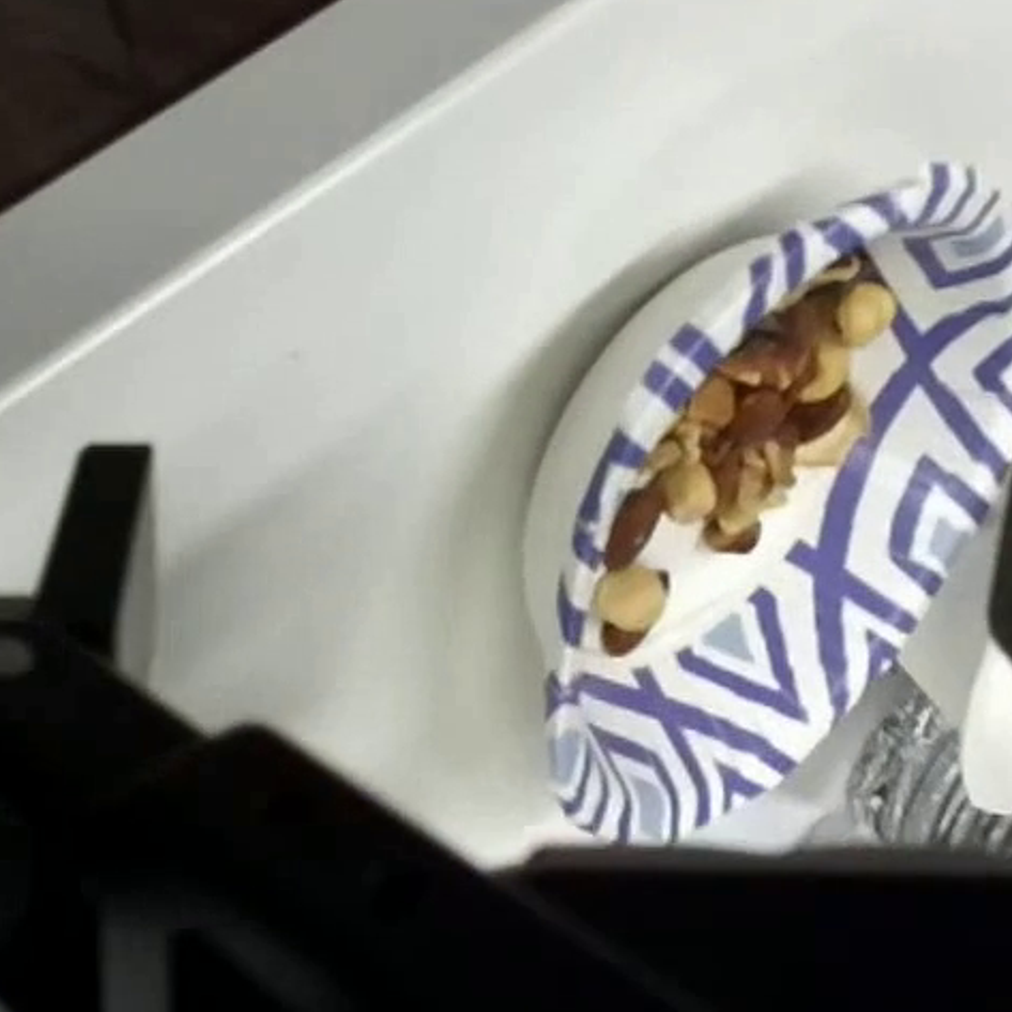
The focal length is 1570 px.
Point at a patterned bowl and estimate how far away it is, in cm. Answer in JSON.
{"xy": [690, 717], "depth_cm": 35.2}
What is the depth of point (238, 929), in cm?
8.5
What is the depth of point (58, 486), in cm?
23.9
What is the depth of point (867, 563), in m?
0.366
